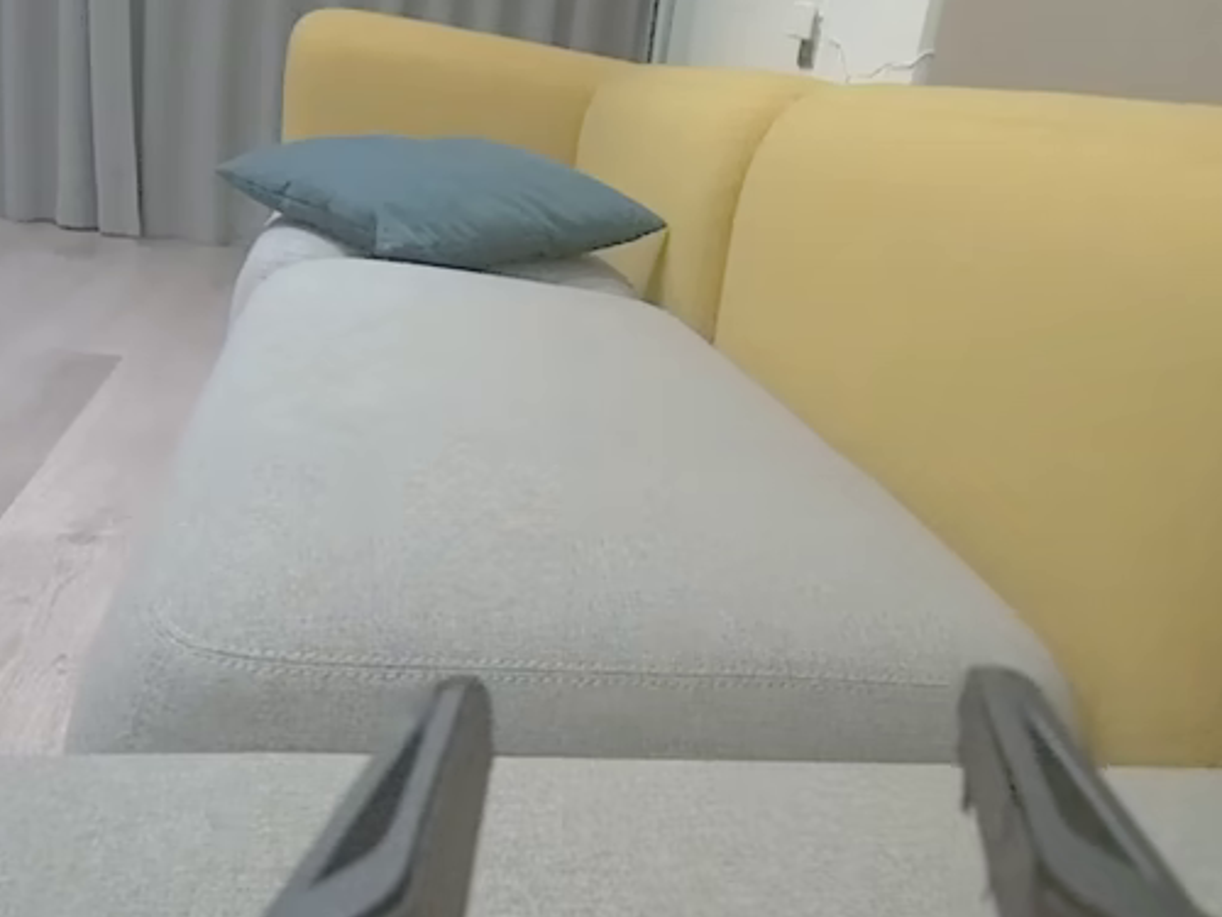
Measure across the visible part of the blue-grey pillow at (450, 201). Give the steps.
Real size ≈ 56.9 cm
Endpoints: (249, 195), (645, 208)
Size in pixels = √((645 - 249)² + (208 - 195)²) = 396 px
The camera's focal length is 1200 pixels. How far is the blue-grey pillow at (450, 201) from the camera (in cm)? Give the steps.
Distance = focal length · real size / size in pixels = 1200 · 56.9 / 396 = 172.4 cm
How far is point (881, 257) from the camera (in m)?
1.145
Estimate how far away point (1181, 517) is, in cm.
71.0
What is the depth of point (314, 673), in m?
0.574
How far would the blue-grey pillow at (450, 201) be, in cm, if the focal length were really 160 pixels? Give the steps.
Distance = focal length · real size / size in pixels = 160 · 56.9 / 396 = 23.0 cm
